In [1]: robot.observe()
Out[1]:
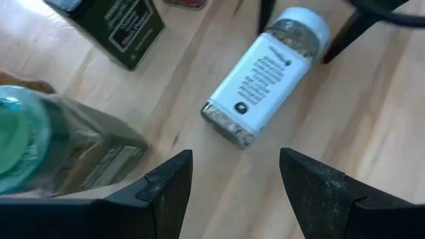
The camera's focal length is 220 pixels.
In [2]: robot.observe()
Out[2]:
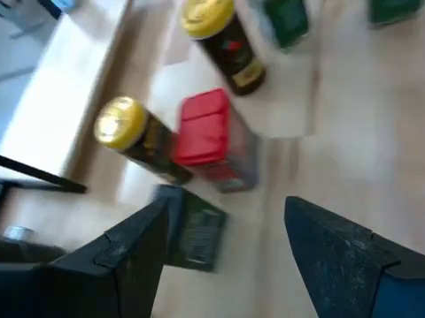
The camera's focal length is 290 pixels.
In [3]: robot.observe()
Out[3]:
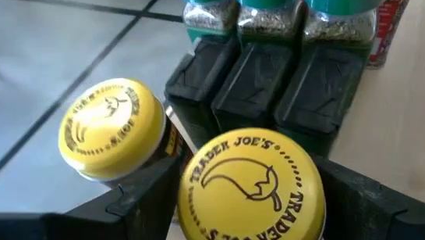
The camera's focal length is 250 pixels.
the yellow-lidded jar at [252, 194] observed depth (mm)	76
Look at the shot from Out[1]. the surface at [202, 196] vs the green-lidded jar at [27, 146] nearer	green-lidded jar at [27, 146]
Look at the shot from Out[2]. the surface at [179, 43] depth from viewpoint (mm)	424
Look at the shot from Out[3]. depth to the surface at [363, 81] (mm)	221
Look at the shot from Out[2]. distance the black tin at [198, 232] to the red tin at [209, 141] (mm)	74
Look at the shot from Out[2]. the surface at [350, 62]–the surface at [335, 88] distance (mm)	32
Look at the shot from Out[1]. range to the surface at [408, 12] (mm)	194
